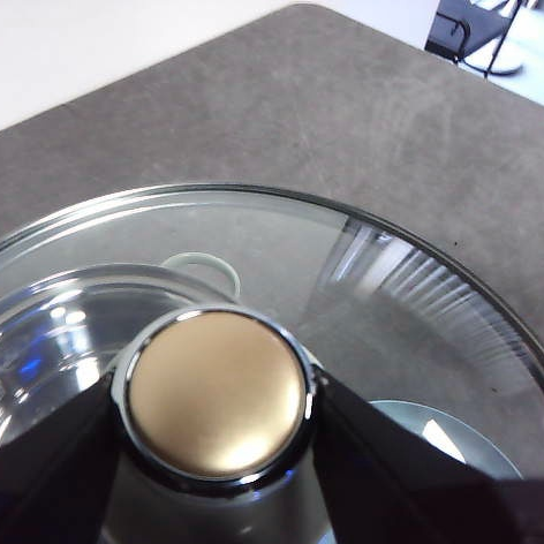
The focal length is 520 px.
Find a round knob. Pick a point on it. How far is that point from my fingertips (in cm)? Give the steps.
Where the fingertips would meet: pixel (214, 382), depth ≈ 13.3 cm
Round knob: pixel (218, 391), depth ≈ 10.2 cm
Ahead = object depth - fingertip depth = 10.2 - 13.3 = -3.1 cm
Right of the fingertips ≈ 0.1 cm
Down from the fingertips ≈ -0.5 cm
Distance = sqrt(ahead^2 + right^2 + down^2) = sqrt((-3.1)^2 + 0.1^2 + (-0.5)^2) = 3.1 cm
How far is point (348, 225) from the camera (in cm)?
20.8
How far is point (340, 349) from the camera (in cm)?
51.0
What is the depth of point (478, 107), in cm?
77.8
